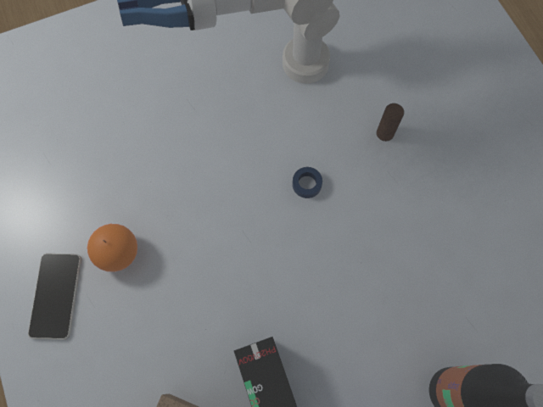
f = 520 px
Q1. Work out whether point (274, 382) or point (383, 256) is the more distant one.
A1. Point (383, 256).

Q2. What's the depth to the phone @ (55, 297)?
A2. Around 857mm.

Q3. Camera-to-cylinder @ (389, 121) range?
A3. Around 880mm.

